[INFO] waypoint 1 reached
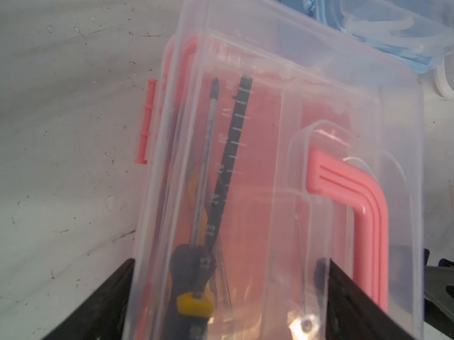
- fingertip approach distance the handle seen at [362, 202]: 1.3 cm.
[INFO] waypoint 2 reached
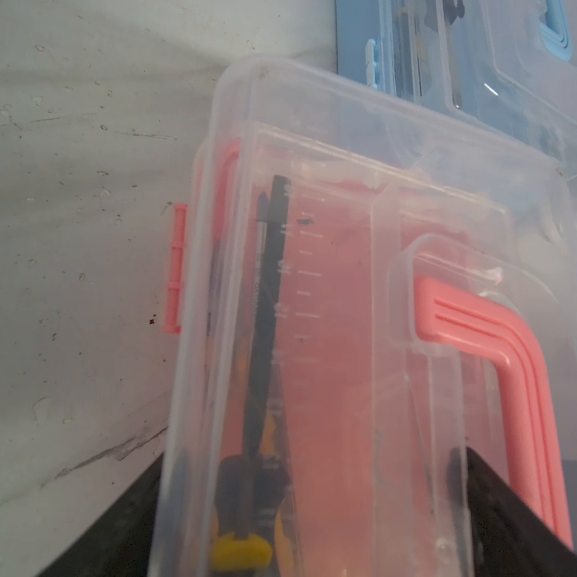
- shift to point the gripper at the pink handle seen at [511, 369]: Right 5.6 cm; up 2.3 cm.
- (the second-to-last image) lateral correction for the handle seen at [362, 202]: Right.
